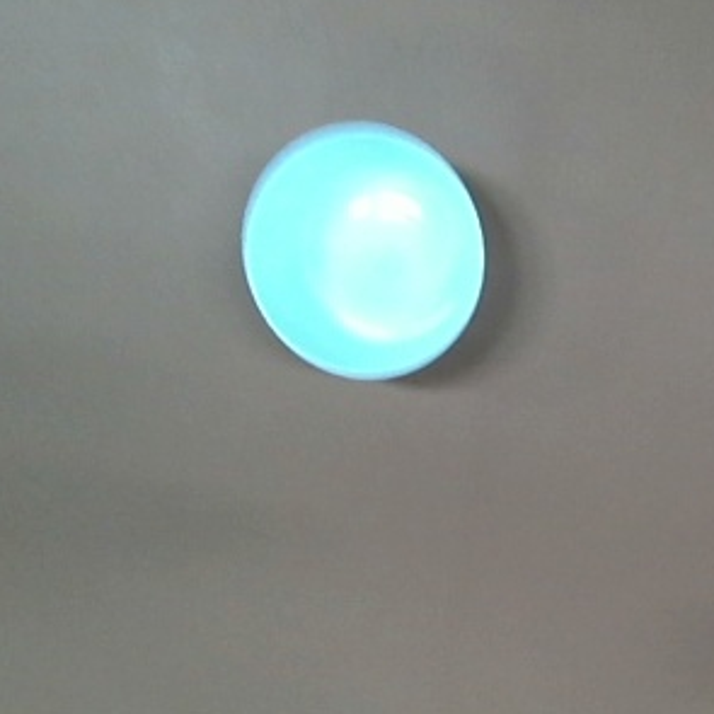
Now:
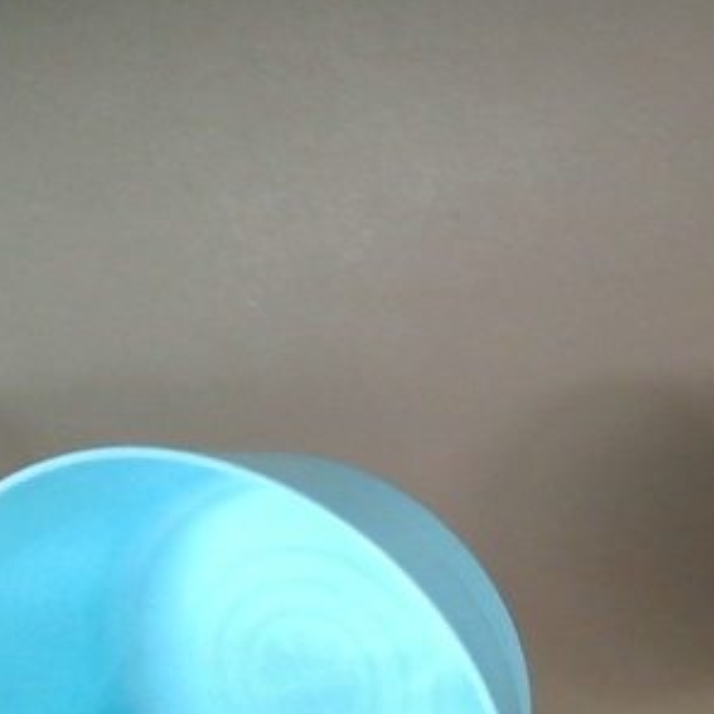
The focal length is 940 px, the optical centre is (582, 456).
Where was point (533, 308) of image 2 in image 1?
[282, 74]
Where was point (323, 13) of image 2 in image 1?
out of view
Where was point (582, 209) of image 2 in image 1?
[332, 16]
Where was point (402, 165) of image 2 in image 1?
out of view
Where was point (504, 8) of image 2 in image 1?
out of view
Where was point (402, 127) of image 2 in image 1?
out of view
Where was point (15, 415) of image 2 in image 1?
out of view
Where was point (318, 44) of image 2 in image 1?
out of view
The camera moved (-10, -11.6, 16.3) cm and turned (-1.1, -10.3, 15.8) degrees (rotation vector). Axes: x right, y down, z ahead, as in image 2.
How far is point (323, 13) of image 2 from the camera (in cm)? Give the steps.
Same point in image 1: out of view, so can't triangulate
Depth ≈ 33.1 cm
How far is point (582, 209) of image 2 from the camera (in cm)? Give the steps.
Same point in image 1: (332, 16)
Lens distortion: small
With the camera's turn undone = (332, 16) rotated by (1.1, 10.3, -15.8) degrees = (395, 72)
Disparity in x = 395 - 582 = -187 px
Pixels from centre = 395 - 582 = -187 px
Depth = (focal length × move right - pixels from centre × move ahead) / disparity = (940 × (-10) - (-187) × 16.3) / (-187) = (-9400 - (-3048.1)) / (-187) = -6351.9 / (-187) = 34.0 cm
